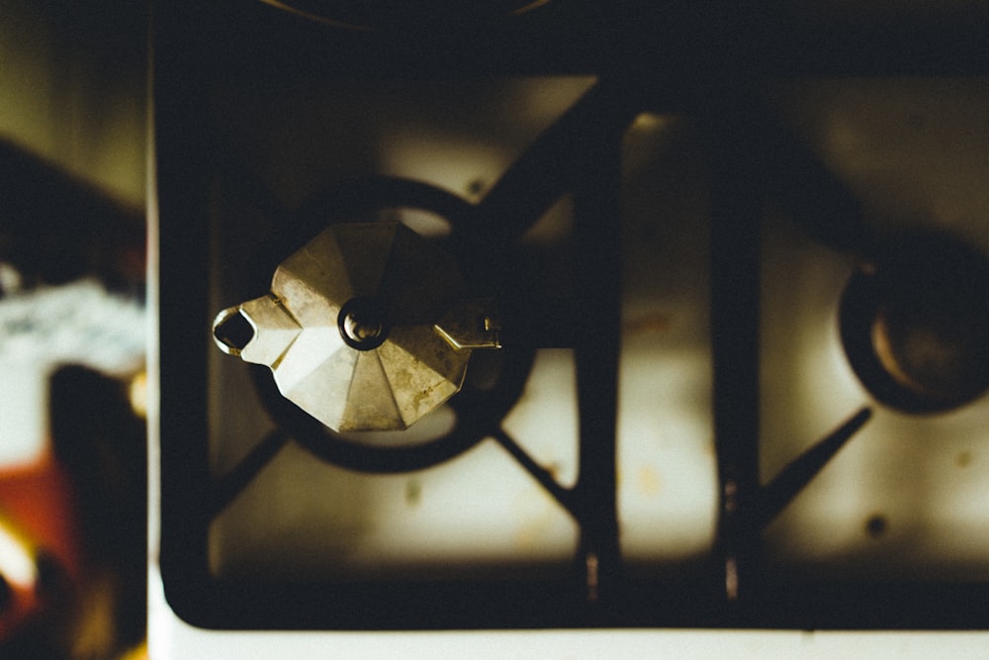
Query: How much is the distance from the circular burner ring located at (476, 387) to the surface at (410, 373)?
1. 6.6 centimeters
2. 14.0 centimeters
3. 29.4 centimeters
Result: 1.
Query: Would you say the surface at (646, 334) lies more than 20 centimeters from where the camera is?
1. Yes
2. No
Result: 1.
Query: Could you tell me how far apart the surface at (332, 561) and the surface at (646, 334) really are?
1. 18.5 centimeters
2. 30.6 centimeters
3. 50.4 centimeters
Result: 1.
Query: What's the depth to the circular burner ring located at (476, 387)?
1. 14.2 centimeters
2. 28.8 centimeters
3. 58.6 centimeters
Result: 2.
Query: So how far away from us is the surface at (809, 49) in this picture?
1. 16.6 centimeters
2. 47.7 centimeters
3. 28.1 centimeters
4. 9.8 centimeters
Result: 3.
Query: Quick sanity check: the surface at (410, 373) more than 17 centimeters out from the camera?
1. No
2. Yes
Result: 2.
